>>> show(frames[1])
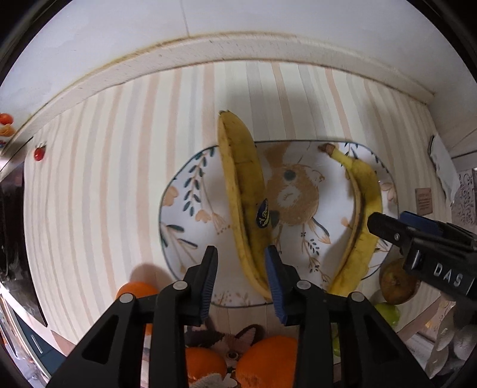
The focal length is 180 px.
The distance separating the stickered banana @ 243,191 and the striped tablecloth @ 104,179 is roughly 181 millimeters.
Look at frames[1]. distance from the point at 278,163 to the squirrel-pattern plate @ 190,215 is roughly 100 millimeters
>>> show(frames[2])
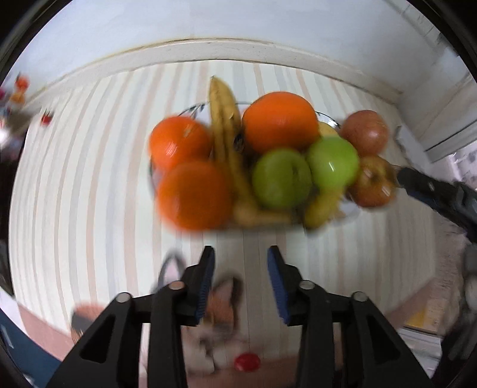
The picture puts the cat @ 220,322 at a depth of 177 millimeters.
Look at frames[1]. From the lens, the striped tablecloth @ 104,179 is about 184 millimeters away.
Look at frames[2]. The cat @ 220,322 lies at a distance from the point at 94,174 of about 255 millimeters.
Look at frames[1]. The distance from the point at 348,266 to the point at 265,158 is 131 millimeters.
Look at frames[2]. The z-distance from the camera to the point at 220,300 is 184 millimeters.
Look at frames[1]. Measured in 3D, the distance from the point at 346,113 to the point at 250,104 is 134 millimeters.
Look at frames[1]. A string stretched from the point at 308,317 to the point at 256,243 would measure 89 millimeters.
